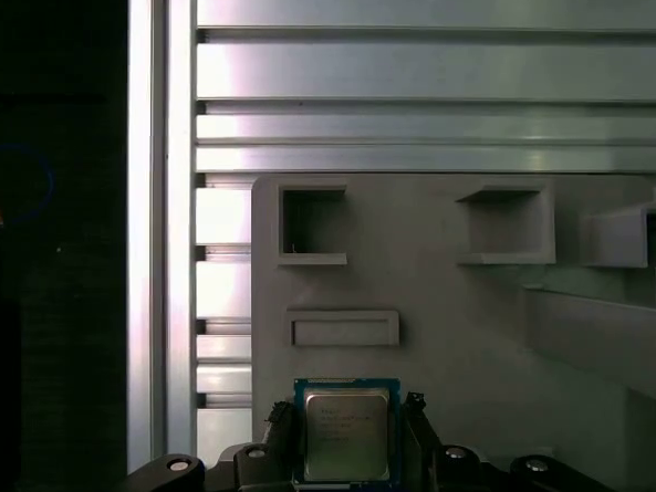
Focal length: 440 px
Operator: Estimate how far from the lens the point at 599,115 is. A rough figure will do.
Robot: I'd estimate 25 cm.
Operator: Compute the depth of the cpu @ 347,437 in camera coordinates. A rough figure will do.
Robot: That's 14 cm.
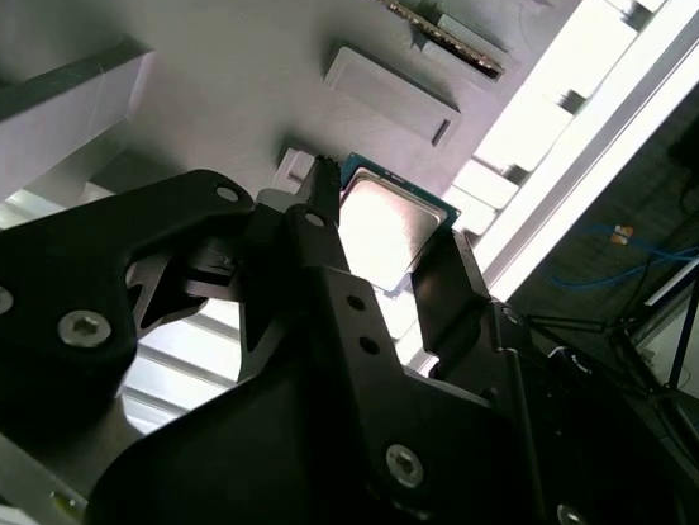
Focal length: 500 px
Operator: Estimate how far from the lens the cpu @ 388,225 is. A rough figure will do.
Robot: I'd estimate 16 cm.
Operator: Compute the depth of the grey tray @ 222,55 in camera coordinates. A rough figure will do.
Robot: That's 21 cm.
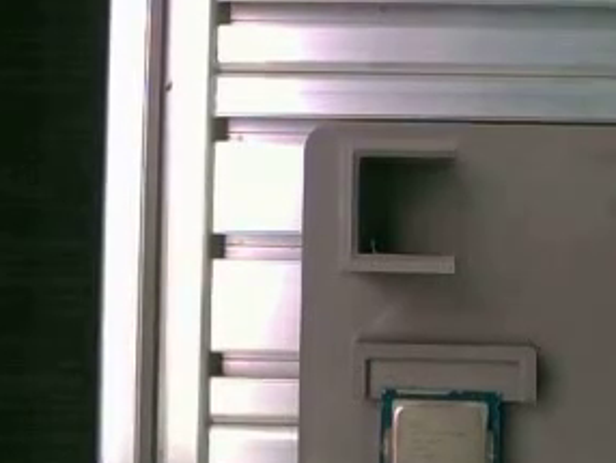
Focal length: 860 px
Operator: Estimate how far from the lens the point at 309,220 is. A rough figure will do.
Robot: I'd estimate 29 cm.
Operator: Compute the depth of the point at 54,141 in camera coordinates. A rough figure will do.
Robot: That's 119 cm.
